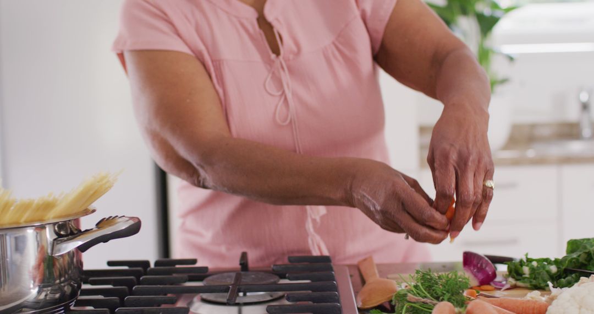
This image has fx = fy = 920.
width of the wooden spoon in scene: 0.05 m
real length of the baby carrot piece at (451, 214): 0.06 m
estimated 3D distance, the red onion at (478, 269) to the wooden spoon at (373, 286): 0.19 m
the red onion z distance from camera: 1.41 m
